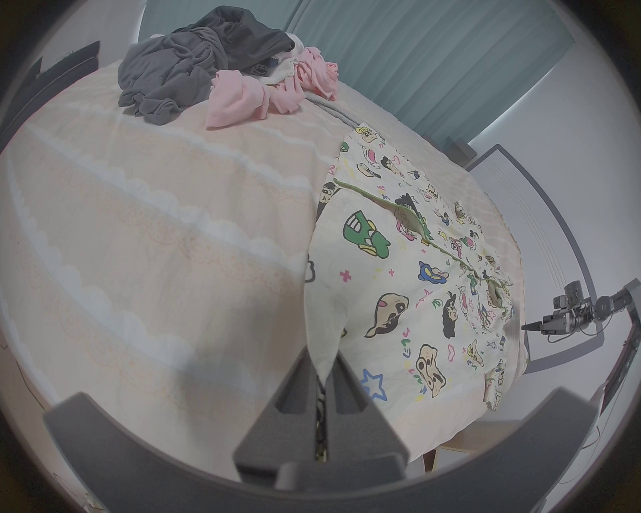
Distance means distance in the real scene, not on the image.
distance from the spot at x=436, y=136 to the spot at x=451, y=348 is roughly 1880 millimeters
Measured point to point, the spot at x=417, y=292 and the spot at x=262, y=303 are 137 millimeters apart.
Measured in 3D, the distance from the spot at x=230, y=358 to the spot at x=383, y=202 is 192 millimeters.
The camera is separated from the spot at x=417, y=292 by 149 millimeters.
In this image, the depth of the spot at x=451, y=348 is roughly 147 millimeters.
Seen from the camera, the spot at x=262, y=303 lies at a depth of 98 millimeters.
